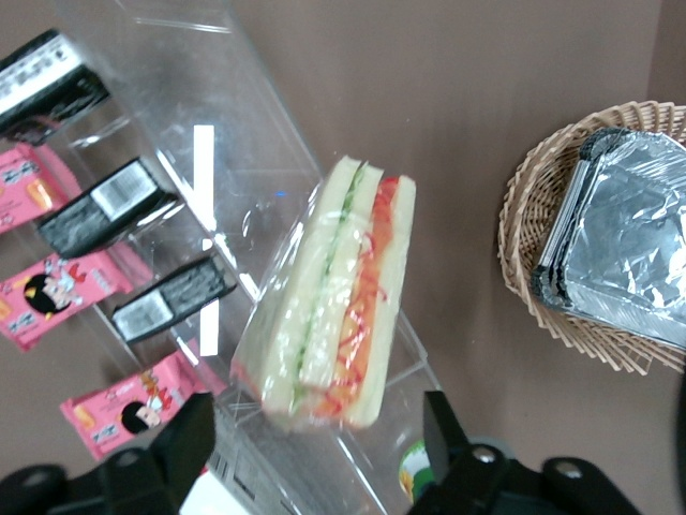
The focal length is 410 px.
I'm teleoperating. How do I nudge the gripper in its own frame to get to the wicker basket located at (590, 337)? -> 23.8 cm right, 5.1 cm down, 23.0 cm forward
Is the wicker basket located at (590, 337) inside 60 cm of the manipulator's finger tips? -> yes
